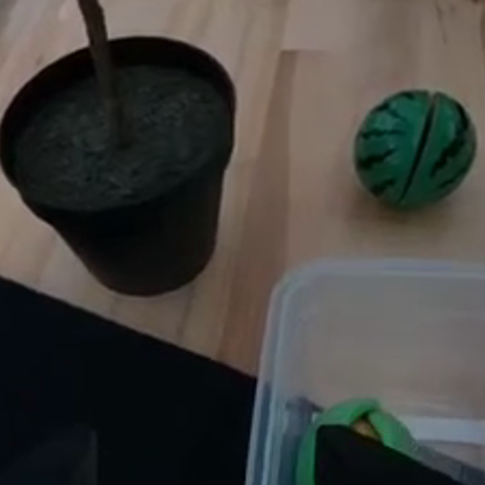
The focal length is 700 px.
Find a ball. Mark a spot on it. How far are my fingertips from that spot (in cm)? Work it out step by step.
Where the fingertips would meet: at (211, 462), depth ≈ 11.0 cm
Ball: at (417, 139), depth ≈ 36.8 cm
Ahead = object depth - fingertip depth = 36.8 - 11.0 = 25.8 cm
Right of the fingertips ≈ 13.3 cm
Down from the fingertips ≈ -12.6 cm
Straight-line distance = √(ahead² + right² + down²) = √(25.8² + 13.3² + (-12.6)²) = 31.6 cm
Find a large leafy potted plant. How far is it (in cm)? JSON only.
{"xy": [115, 128], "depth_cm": 36.7}
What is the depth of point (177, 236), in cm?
36.4
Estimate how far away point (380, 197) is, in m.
0.397
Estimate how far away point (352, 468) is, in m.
0.090
